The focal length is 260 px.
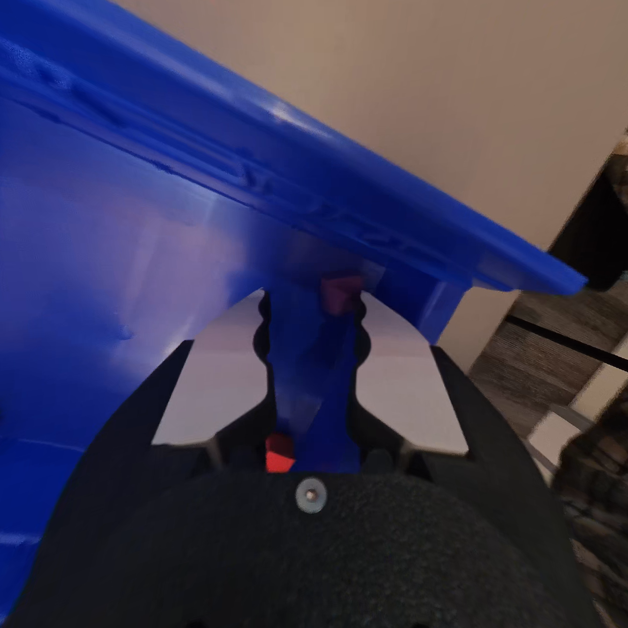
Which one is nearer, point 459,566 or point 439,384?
point 459,566

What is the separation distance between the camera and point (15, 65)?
6.2 cm

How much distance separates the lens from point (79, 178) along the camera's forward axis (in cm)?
12.5

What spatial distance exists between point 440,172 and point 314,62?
0.286 feet

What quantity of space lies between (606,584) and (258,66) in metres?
0.353

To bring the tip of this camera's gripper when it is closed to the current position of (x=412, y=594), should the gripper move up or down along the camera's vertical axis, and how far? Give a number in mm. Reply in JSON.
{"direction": "down", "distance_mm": 51}

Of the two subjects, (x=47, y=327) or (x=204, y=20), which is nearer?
(x=204, y=20)

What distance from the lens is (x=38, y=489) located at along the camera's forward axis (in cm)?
14.7

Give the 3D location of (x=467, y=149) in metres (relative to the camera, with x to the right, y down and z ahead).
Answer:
(0.089, -0.095, 0.152)

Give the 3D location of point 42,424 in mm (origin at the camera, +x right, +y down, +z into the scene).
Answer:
(-167, 68, 162)

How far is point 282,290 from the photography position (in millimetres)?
158

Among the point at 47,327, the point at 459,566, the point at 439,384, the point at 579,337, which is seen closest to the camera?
the point at 459,566

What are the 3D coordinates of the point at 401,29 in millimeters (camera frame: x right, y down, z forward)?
(43, -139, 128)

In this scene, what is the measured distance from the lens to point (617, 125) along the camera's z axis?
16.0 cm

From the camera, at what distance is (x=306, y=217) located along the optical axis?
0.105m

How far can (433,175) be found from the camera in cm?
15.3

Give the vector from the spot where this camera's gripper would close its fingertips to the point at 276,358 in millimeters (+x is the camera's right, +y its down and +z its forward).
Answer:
(-24, 39, 30)

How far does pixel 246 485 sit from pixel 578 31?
0.256m

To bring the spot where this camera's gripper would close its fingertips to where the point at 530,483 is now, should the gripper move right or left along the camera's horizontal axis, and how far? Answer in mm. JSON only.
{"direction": "right", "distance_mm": 47}

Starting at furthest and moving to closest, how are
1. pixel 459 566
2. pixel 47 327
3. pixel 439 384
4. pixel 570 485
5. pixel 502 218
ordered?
1. pixel 570 485
2. pixel 502 218
3. pixel 47 327
4. pixel 439 384
5. pixel 459 566

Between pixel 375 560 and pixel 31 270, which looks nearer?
pixel 375 560

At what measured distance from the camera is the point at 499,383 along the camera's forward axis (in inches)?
48.79

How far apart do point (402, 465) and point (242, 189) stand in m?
0.107

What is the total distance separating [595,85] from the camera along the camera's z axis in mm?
151

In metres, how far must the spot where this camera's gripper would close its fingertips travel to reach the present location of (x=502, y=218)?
0.135

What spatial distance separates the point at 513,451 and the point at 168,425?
0.082 meters

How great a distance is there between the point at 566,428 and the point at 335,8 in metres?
1.828
